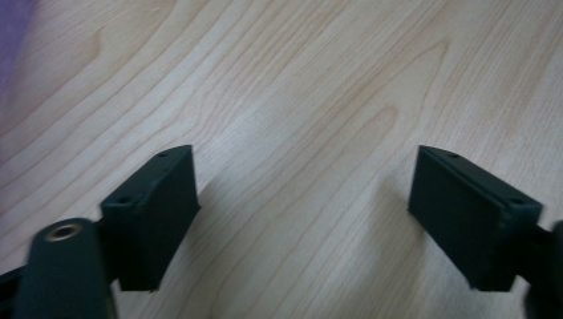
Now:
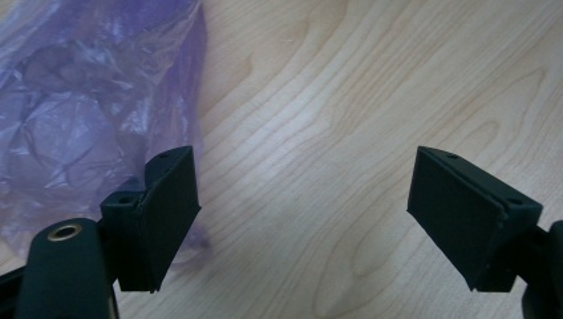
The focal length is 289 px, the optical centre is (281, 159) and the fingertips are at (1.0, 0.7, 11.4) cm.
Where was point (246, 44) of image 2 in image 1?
[95, 14]
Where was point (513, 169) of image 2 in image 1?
[410, 166]
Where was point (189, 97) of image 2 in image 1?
[5, 93]
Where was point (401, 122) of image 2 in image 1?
[286, 114]
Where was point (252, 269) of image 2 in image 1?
out of view
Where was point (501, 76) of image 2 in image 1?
[402, 50]
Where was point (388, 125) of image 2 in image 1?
[270, 118]
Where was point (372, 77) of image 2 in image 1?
[254, 55]
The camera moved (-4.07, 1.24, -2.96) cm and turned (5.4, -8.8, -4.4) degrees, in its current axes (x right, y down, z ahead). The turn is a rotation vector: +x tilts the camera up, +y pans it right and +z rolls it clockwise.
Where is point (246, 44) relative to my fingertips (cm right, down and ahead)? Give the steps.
In image 1: (95, 14)
Lens distortion: small
Without the rotation = (95, 14) rotated by (-5.4, 8.8, 4.4) degrees = (167, 46)
Disparity in x = 167 - 246 = -79 px
Pixels from centre = 167 - 281 = -114 px
Depth = (focal length * move right - pixels from centre * move ahead) / disparity = (289 * (-4.07) - (-114) * (-2.96)) / (-79) = (-1176.23 - 337.44) / (-79) = -1513.67 / (-79) = 19.2 cm
Right of the camera = (x - centre x) * depth / focal length = (246 - 281) * 19.2 / 289 = -2.3 cm
Down from the camera = (y - centre y) * depth / focal length = (44 - 159) * 19.2 / 289 = -7.6 cm
Offset = (right, down, depth) - fingertips = (-2.3, -7.6, 19.2) - (1.0, 0.7, 11.4) = (-3.3, -8.3, 7.8) cm
Between the fingers? no
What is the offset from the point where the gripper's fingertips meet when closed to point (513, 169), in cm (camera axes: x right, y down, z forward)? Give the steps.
In image 1: (410, 166)
Lens distortion: small
Without the rotation = (410, 166) rotated by (-5.4, 8.8, 4.4) degrees = (467, 208)
Disparity in x = 467 - 513 = -46 px
Pixels from centre = 467 - 281 = 186 px
Depth = (focal length * move right - pixels from centre * move ahead) / disparity = (289 * (-4.07) - 186 * (-2.96)) / (-46) = (-1176.23 - (-550.56)) / (-46) = -625.67 / (-46) = 13.6 cm
Right of the camera = (x - centre x) * depth / focal length = (513 - 281) * 13.6 / 289 = 10.9 cm
Down from the camera = (y - centre y) * depth / focal length = (169 - 159) * 13.6 / 289 = 0.5 cm
Offset = (right, down, depth) - fingertips = (10.9, 0.5, 13.6) - (1.0, 0.7, 11.4) = (9.9, -0.2, 2.2) cm
Between the fingers? no
